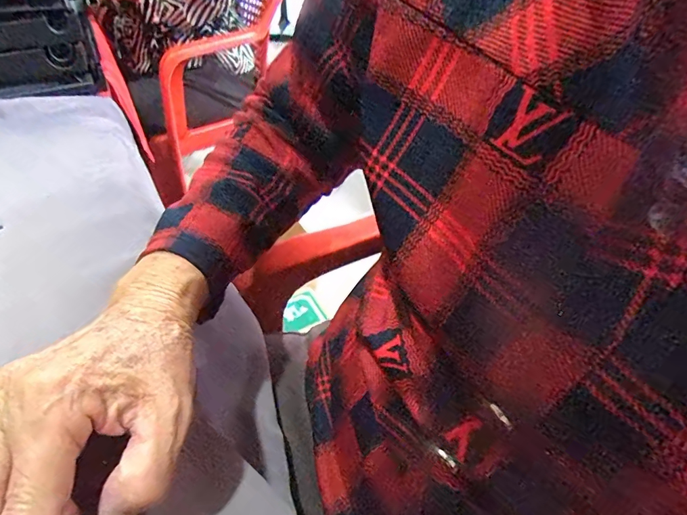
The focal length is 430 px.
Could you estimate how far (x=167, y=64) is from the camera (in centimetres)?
79.6

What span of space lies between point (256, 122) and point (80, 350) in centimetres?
20.2

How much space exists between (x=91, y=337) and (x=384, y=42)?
189 mm

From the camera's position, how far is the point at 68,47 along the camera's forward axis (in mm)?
512

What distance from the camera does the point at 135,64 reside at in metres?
0.906

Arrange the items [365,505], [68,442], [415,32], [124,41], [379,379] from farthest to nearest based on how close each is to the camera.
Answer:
[124,41] → [365,505] → [379,379] → [415,32] → [68,442]

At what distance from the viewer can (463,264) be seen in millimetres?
180

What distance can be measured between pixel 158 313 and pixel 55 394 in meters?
0.063

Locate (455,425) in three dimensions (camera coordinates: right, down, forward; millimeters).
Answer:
(47, 73, 191)

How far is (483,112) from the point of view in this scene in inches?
7.18

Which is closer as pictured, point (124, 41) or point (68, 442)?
point (68, 442)

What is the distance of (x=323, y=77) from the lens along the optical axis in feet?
0.944

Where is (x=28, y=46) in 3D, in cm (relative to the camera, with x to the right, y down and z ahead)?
(-36.4, -24.3, 47.9)

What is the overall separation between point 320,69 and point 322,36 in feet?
0.061

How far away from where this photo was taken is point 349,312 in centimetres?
34.7

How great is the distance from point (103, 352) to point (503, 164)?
0.573ft

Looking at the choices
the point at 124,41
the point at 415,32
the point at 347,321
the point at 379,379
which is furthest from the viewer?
the point at 124,41

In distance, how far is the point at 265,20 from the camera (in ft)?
3.171

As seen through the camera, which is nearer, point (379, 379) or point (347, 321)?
point (379, 379)

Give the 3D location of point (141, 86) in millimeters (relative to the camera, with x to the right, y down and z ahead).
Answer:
(-420, -352, 882)

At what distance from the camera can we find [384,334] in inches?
9.43

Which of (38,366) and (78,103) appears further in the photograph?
(78,103)

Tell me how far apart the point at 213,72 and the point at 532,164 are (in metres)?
0.895
